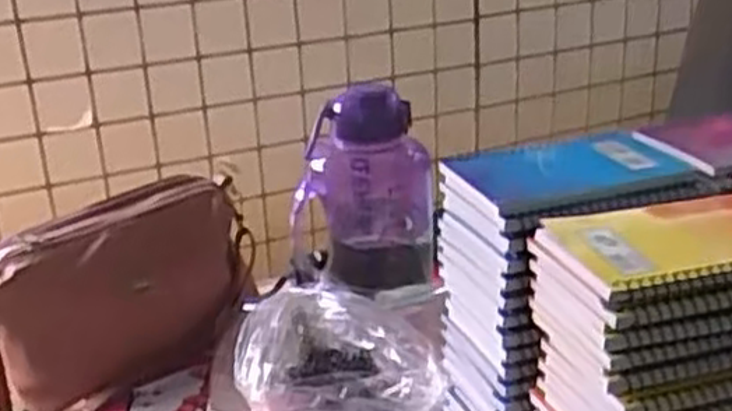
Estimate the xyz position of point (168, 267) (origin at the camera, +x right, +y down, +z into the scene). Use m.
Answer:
(-0.193, 0.061, 0.972)

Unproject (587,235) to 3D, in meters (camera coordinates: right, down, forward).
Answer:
(0.116, 0.016, 0.510)

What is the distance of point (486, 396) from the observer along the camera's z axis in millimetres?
592

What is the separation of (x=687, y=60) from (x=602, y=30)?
130 mm

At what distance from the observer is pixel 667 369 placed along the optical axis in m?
0.471

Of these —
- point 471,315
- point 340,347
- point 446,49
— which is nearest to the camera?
point 471,315

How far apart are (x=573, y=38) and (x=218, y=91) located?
0.462 meters

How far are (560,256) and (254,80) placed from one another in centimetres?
61.1

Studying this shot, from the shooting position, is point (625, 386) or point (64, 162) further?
point (64, 162)

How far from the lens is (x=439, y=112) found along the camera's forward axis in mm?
1155

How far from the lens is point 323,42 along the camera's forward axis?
1.060 metres

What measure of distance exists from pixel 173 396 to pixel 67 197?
23.8cm

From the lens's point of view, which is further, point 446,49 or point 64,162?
point 446,49

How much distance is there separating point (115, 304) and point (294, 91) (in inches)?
11.48

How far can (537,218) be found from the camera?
1.736 feet

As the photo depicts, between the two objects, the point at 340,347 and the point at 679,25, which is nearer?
the point at 340,347

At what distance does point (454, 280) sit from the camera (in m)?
0.610

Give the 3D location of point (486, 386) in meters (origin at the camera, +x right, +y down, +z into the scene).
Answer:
(0.074, 0.110, 0.590)

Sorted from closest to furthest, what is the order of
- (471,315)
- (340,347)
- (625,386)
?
1. (625,386)
2. (471,315)
3. (340,347)

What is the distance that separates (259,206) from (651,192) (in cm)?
60.6

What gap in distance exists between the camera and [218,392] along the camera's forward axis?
91.4 cm

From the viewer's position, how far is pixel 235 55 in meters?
1.026

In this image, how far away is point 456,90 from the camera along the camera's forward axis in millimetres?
1157
